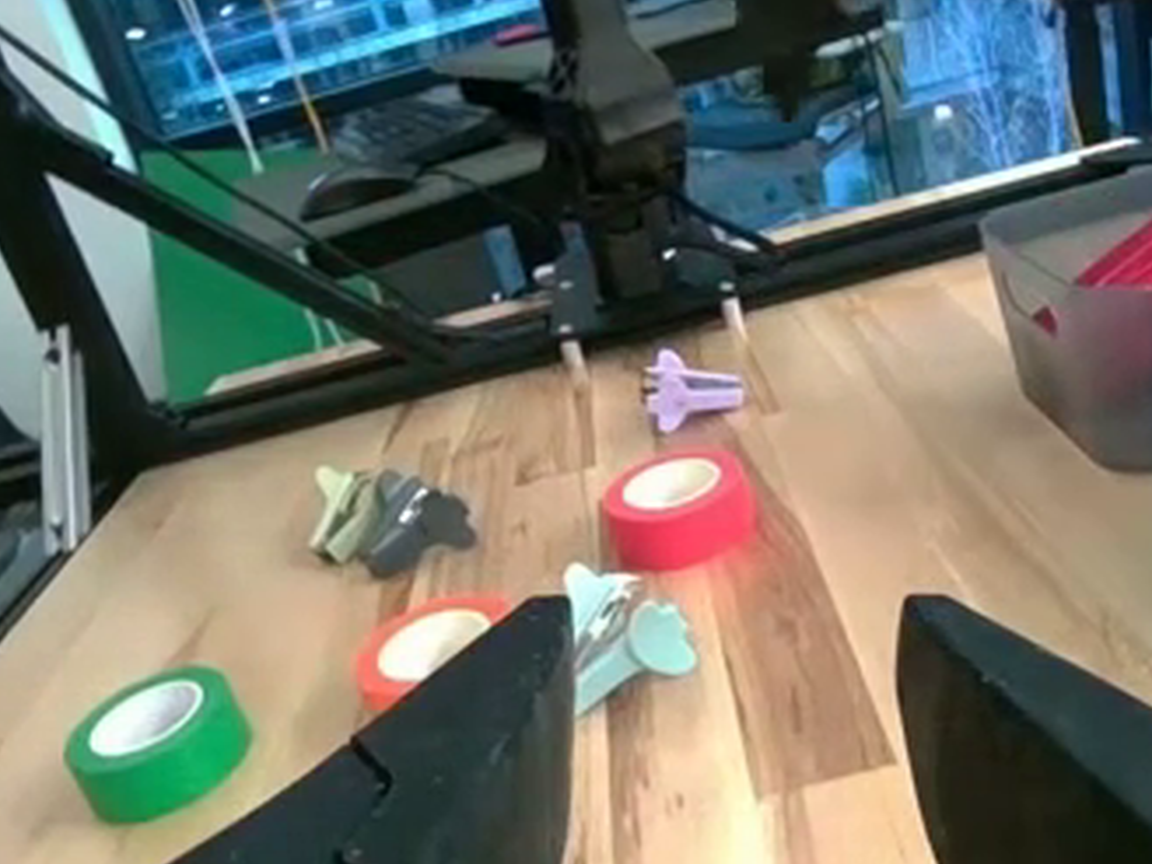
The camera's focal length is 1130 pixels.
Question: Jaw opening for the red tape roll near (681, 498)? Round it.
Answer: A grasp on the red tape roll near (681, 498) requires a jaw opening of about 6 centimeters.

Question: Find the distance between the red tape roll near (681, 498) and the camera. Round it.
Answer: Measured from the camera, the red tape roll near (681, 498) is 49 centimeters away.

